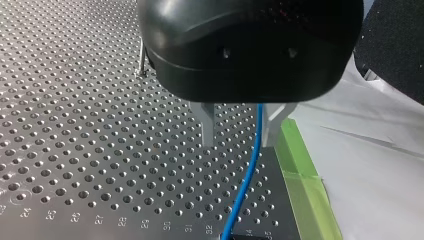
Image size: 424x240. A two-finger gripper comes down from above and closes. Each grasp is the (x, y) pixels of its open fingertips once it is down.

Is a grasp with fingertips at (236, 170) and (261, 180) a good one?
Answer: Yes

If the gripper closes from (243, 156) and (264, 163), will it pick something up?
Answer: No

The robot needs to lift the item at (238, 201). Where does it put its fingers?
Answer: [[233, 179], [257, 189]]

